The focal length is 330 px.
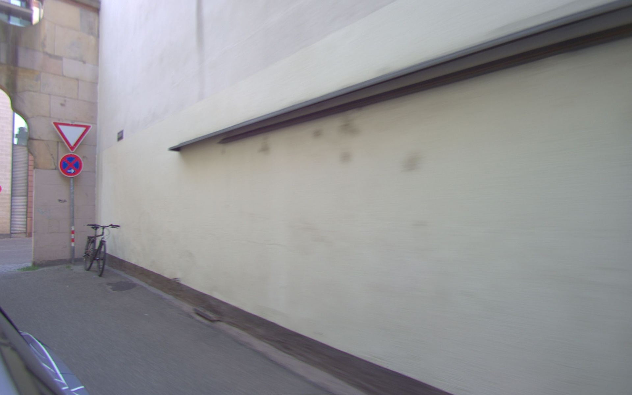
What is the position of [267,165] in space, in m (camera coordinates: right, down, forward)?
(-0.46, -0.31, 3.43)

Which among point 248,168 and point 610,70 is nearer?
point 610,70

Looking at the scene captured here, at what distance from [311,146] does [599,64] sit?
1.98 metres

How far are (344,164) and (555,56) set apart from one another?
148 cm

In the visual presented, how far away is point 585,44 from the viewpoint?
1606 millimetres

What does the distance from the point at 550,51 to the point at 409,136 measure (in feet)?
2.84

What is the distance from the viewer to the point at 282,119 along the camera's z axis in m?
3.23

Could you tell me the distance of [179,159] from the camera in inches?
200

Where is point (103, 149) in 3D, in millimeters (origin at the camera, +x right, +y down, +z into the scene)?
(-5453, -1205, 8637)

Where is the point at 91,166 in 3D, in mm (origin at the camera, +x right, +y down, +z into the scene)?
(-6687, -890, 10002)

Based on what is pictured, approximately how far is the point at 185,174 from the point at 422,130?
373 centimetres

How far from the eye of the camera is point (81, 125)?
8.66 meters

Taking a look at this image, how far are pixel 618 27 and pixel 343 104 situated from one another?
1609mm

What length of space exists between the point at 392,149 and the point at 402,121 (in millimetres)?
205

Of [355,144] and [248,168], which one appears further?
[248,168]

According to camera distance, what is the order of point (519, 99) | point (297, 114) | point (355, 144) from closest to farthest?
point (519, 99)
point (355, 144)
point (297, 114)

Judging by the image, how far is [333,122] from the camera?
279cm

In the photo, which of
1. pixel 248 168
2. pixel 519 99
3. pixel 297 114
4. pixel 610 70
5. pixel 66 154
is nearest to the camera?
pixel 610 70

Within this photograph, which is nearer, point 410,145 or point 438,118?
point 438,118

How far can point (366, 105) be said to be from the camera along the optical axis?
2.56 meters

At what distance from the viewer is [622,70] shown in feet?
4.94

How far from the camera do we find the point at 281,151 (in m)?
3.30

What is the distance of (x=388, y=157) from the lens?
7.90 ft
